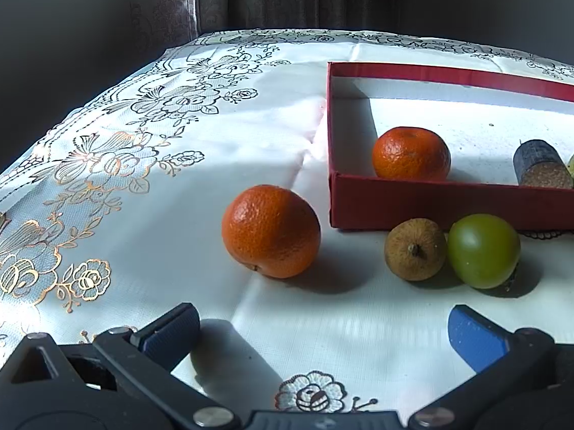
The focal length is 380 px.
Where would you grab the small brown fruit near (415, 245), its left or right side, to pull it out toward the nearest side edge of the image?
right
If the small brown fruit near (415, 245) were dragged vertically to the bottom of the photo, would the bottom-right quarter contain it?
yes
